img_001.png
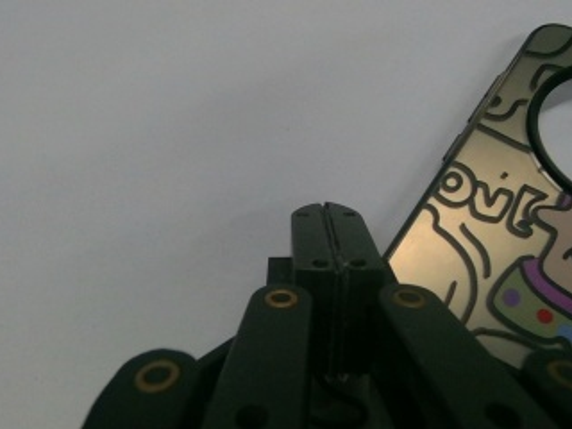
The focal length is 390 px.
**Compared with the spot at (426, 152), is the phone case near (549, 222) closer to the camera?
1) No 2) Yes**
2

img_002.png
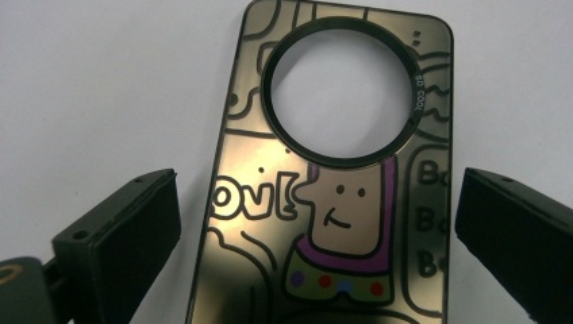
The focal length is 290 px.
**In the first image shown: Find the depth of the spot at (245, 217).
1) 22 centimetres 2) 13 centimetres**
2

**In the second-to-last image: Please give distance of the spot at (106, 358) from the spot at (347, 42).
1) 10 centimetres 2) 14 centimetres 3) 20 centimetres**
2

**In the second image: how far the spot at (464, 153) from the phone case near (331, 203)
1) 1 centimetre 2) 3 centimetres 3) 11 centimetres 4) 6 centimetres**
4

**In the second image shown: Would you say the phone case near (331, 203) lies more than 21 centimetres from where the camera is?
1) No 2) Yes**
1

